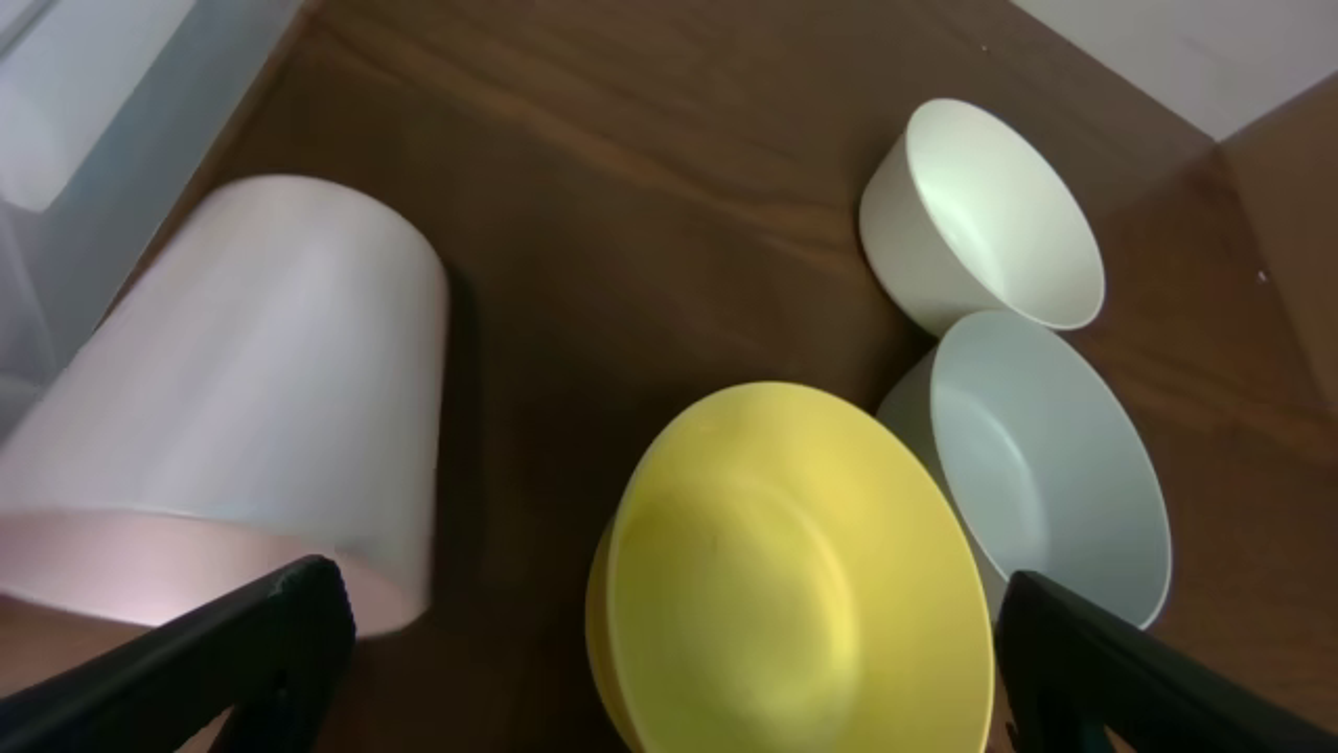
(1) Suppose the white cup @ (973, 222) gets bumped leftward in the photo. Does that move it toward the centre?
A) no
B) yes
Solution: B
(2) If the white cup were pushed directly away from the centre of the photo, which way would it move in the image, right or left?
A) right
B) left
Solution: A
